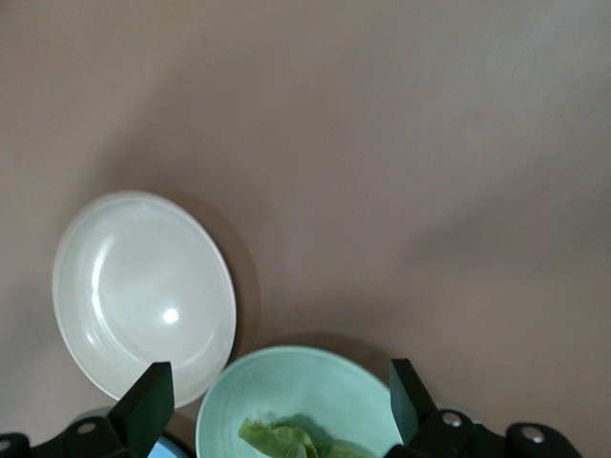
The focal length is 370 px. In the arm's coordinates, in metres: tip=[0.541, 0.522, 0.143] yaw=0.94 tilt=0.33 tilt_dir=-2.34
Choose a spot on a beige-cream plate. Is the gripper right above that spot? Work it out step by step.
Beige-cream plate: at (144, 287)
Going straight down, the gripper lands at: (348, 292)
Offset right in the picture ~ -0.196 m
Offset up in the picture ~ -0.007 m
Picture right, in the arm's axes = (cos(yaw), sin(yaw)) = (cos(0.94), sin(0.94)) = (0.590, 0.808)
Picture up, in the arm's axes = (-sin(yaw), cos(yaw)) = (-0.808, 0.590)
Move = offset right * picture right + offset up * picture up = -0.196 * (0.590, 0.808) + (-0.007) * (-0.808, 0.590) = (-0.110, -0.162) m
Goal = tip + move = (0.541, 0.522) + (-0.110, -0.162) = (0.431, 0.360) m
Distance to move = sqrt((-0.110)**2 + (-0.162)**2) = 0.196 m
Lined up (within 0.02 m)? 0.196 >= 0.02, so no
